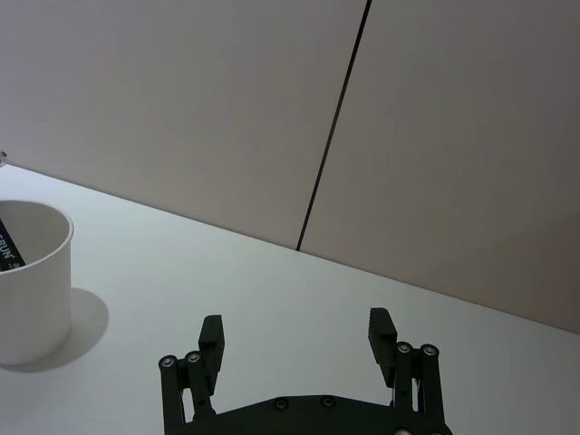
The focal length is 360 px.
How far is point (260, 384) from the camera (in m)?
0.33
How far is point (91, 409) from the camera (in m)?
0.28
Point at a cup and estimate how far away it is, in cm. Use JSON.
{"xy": [31, 282], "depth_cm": 24.1}
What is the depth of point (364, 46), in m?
0.35
